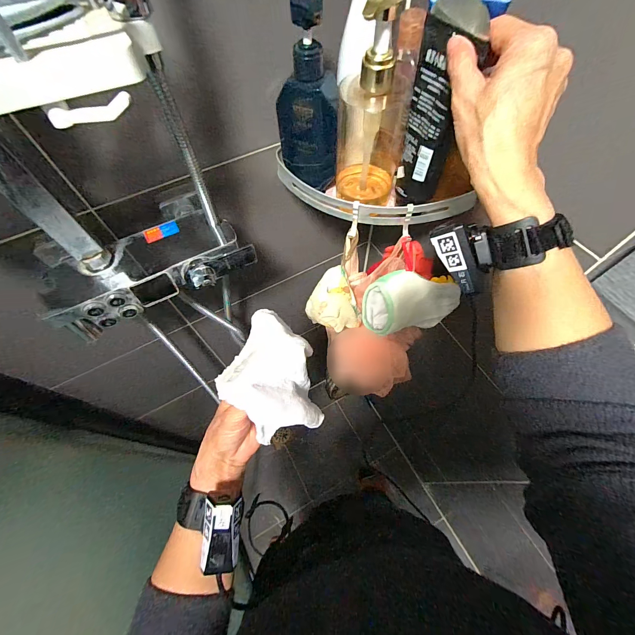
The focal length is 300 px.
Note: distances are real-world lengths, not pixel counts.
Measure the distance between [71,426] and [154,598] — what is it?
0.535m

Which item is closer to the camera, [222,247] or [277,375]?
[277,375]

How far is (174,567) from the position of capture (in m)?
0.295

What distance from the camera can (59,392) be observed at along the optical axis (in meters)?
0.624

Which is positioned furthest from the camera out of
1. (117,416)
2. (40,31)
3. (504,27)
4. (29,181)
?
(117,416)

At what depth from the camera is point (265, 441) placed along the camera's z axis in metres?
0.354

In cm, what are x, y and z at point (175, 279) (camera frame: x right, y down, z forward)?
(-17.9, -4.8, 37.8)

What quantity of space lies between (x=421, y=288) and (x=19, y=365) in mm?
702

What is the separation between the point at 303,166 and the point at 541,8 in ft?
0.978

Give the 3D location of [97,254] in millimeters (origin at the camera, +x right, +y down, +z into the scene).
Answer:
(-256, -74, 349)

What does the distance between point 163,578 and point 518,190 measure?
464mm

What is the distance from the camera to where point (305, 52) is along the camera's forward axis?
0.985 feet

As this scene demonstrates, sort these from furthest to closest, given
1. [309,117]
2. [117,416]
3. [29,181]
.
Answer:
[117,416]
[309,117]
[29,181]

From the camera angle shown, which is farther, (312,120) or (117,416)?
(117,416)

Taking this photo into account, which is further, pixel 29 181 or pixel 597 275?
pixel 597 275

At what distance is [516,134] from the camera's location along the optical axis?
0.216m

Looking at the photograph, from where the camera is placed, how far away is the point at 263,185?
49.7 cm

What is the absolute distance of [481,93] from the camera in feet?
0.724

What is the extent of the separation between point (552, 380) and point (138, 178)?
0.481 metres

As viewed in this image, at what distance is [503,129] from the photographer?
0.216 meters

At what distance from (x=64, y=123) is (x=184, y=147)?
11.2cm

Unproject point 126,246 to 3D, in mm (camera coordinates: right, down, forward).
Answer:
(-240, -89, 377)

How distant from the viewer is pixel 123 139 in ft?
1.114
